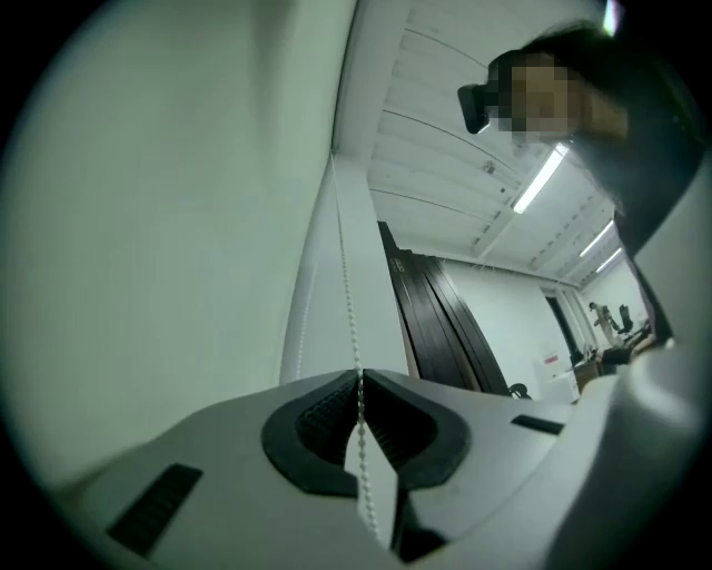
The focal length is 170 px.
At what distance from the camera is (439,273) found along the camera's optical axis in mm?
694

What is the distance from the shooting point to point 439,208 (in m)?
1.567

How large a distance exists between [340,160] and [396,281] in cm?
86.4

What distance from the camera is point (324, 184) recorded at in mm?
629

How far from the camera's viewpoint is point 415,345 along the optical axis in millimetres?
359

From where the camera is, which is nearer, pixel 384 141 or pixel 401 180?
pixel 384 141

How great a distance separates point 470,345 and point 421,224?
154.5 centimetres

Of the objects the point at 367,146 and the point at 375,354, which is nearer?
the point at 375,354

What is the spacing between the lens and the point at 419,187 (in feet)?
4.552

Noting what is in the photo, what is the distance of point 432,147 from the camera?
1082 millimetres

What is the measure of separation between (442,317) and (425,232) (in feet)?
5.054

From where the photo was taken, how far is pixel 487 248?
5.920ft

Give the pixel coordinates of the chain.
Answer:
(345, 290)

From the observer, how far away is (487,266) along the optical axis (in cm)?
216.9

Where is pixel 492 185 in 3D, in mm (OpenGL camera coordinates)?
(1400, 1031, -1291)

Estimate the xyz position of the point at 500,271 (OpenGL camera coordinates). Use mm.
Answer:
(2283, 227, -2181)

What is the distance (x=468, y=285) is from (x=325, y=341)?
2.174 metres

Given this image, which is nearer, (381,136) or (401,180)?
(381,136)
